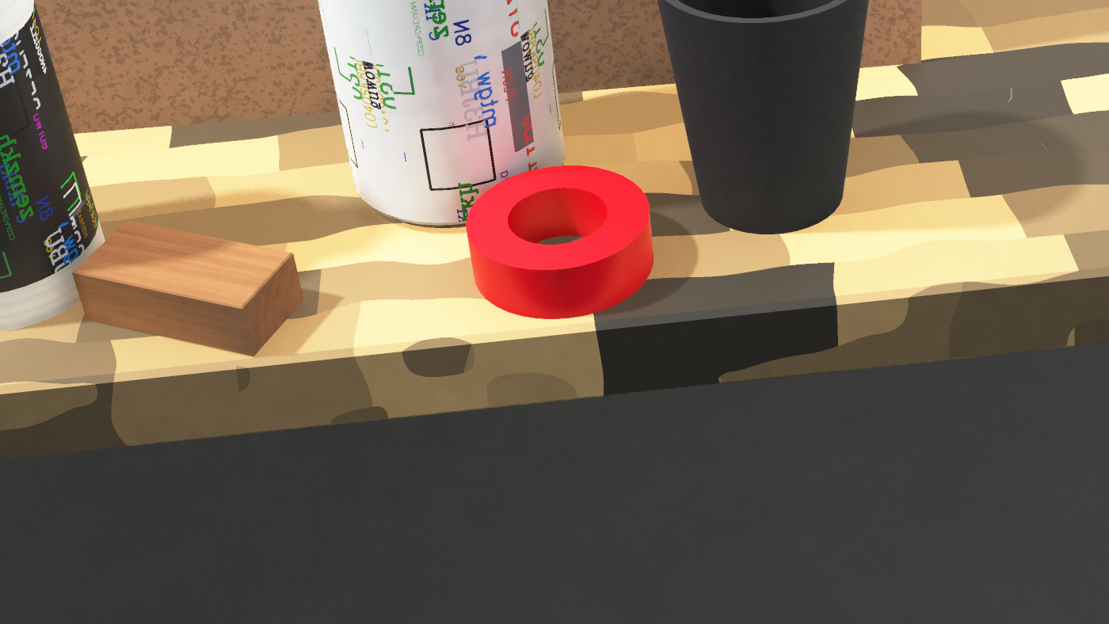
how long the block is in cm? A rough figure will do. Digits only. Answer: 7
Is the roll of tape more than 7.9 centimeters wide, edge to edge? Answer: no
Can you measure the block at column 189, row 287 to the roll of tape at column 562, row 268 in cm? A rough figure will do. Digits only. Answer: 12
I'm curious how wide the block is. Give it in cm. A rough figure will do. Digits only. Answer: 4
Tell me the distance between the camera and the block. Give it in cm. A rough figure will do. Digits only. Answer: 60
Can you tell how far the roll of tape is from the camera in cm? A rough figure will do. Digits only. Answer: 59
